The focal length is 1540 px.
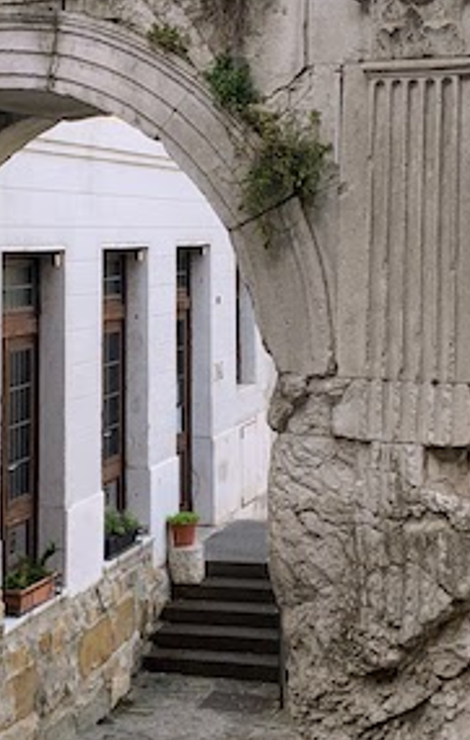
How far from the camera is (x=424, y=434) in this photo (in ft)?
16.7

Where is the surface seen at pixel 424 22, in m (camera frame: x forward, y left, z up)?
(5.03, -0.63, 1.14)

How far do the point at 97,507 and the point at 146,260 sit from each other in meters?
2.10

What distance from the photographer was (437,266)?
199 inches

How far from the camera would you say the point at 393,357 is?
514 cm

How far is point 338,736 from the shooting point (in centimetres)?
531

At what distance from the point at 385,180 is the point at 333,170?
0.19 metres

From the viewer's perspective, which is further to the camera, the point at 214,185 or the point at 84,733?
the point at 84,733

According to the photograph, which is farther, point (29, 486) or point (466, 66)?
point (29, 486)

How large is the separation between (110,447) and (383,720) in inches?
253

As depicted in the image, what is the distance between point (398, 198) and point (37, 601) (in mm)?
5085

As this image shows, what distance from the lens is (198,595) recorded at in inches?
469

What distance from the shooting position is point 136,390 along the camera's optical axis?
1162 centimetres

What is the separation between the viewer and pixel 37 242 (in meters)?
9.50

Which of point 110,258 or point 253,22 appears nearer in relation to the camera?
point 253,22

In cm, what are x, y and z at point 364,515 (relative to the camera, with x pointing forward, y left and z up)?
(519, -42, -47)

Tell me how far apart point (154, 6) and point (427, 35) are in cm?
105

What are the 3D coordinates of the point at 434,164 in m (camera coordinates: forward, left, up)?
(5.04, -0.65, 0.67)

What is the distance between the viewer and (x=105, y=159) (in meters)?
10.6

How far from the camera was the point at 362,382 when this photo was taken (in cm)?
518

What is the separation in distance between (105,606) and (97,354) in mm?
1695
